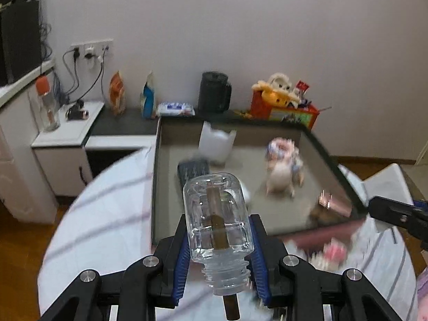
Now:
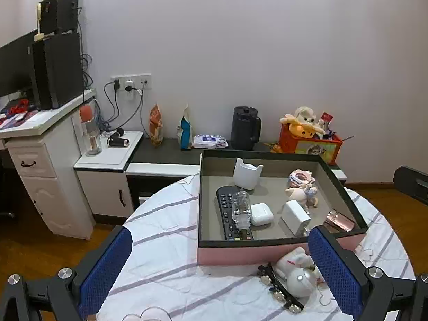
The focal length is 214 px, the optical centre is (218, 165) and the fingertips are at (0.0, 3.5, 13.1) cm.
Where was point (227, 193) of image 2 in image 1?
[191, 168]
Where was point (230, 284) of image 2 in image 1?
[199, 292]
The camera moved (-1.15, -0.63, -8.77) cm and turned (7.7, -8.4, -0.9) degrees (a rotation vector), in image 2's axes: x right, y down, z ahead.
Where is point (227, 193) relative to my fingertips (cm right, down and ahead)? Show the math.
Match in image 1: (191, 168)
Lens distortion: small
With the camera's turn undone = (191, 168) rotated by (-7.7, 8.4, 0.9) degrees = (222, 197)
Shift in x = 222 - 227 = -5 px, too small to triangulate
Estimated depth: about 39.2 cm
Right of the camera = (x - centre x) * depth / focal length = (227 - 218) * 39.2 / 214 = 1.6 cm
Down from the camera = (y - centre y) * depth / focal length = (193 - 165) * 39.2 / 214 = 5.1 cm
From the fingertips = (right, down, depth) - fingertips = (1.6, 5.1, 39.2) - (0.0, 3.5, 13.1) = (1.6, 1.6, 26.1) cm
If I closed now, would that point be between the fingertips? no
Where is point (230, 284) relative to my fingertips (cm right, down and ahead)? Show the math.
Match in image 1: (199, 292)
Lens distortion: large, but it has little effect on this depth
With the camera's turn undone = (199, 292) rotated by (-7.7, 8.4, 0.9) degrees = (228, 334)
Shift in y = 334 - 284 = 50 px
Pixels from centre = 334 - 165 = 169 px
Depth = (focal length * move down - pixels from centre * move ahead) / shift = (214 * (-0.63) - 169 * (-8.77)) / 50 = (-134.82 - (-1482.13)) / 50 = 1347.31 / 50 = 26.9 cm
Right of the camera: about 1.7 cm
Down from the camera: about 16.8 cm
From the fingertips = (right, down, depth) - fingertips = (1.7, 16.8, 26.9) - (0.0, 3.5, 13.1) = (1.7, 13.3, 13.8) cm
If I closed now, would that point be between the fingertips? no
